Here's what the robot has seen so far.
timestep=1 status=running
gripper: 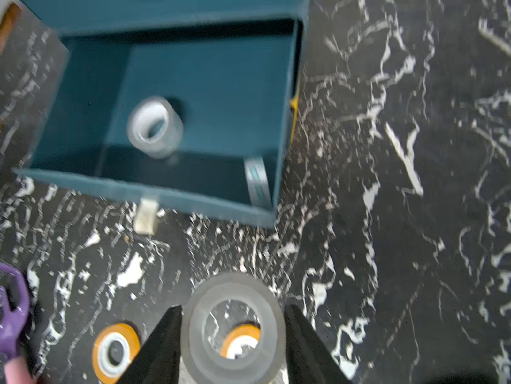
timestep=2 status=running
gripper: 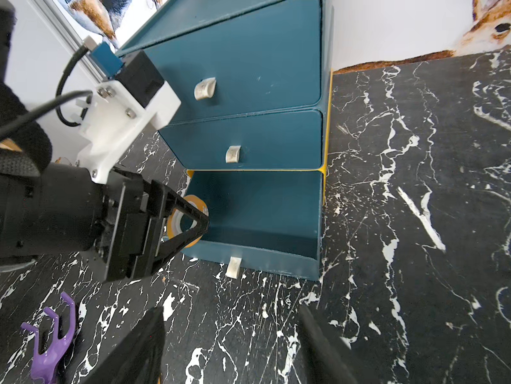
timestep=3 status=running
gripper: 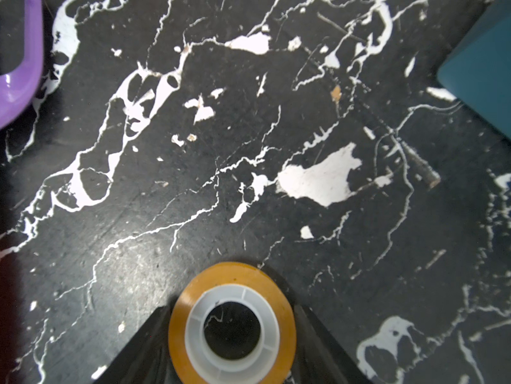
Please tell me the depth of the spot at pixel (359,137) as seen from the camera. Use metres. Along the camera's viewing axis, the spot at pixel (359,137) is 0.112 meters out.
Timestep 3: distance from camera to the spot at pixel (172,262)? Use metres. The distance from the camera to the spot at pixel (172,262) is 0.097 meters.
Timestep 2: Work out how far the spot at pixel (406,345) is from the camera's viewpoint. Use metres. The spot at pixel (406,345) lies at roughly 0.209 meters from the camera.
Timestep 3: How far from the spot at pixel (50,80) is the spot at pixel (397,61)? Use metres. From the spot at pixel (397,61) to the spot at pixel (50,80) it is 0.179 meters.
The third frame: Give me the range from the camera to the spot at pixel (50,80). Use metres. The camera sees the spot at pixel (50,80) at a depth of 0.101 meters.
